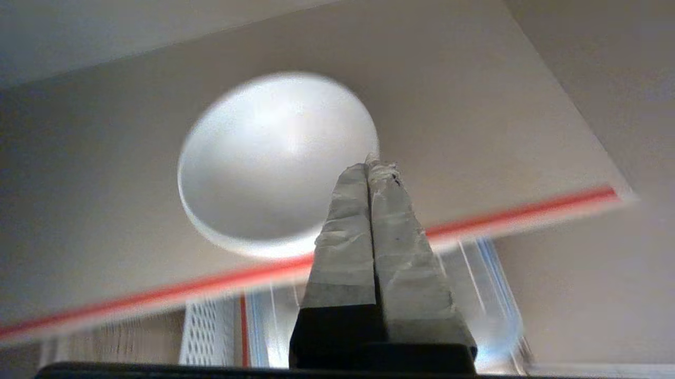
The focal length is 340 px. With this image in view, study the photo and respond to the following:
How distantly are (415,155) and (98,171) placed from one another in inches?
10.87

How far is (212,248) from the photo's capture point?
0.25 metres

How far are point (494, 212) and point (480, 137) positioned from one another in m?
0.06

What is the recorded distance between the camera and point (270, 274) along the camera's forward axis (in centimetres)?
22.3

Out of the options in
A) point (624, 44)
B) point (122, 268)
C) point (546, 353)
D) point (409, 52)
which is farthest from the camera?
point (546, 353)

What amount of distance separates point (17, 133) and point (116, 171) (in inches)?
5.32

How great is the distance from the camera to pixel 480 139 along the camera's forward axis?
10.11 inches

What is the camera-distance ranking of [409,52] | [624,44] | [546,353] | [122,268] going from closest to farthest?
1. [624,44]
2. [122,268]
3. [409,52]
4. [546,353]

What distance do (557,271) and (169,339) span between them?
1.499 feet

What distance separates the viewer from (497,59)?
0.950 ft

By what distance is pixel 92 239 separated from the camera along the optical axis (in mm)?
264

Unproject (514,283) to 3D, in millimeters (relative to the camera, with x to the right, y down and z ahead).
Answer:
(216, 113, 412)

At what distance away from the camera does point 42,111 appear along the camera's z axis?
34.1cm

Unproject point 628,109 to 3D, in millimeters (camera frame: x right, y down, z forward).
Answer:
(171, -48, 196)

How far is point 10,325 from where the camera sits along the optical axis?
0.782 ft

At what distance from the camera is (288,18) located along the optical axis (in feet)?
1.18

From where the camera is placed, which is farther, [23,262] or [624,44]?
[23,262]

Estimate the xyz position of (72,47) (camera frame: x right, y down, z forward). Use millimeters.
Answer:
(-272, -148, 341)

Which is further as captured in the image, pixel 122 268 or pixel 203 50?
pixel 203 50

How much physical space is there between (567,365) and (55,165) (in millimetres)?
533

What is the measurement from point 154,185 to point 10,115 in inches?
8.14

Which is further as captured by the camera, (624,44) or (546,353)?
(546,353)

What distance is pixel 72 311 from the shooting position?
0.24m
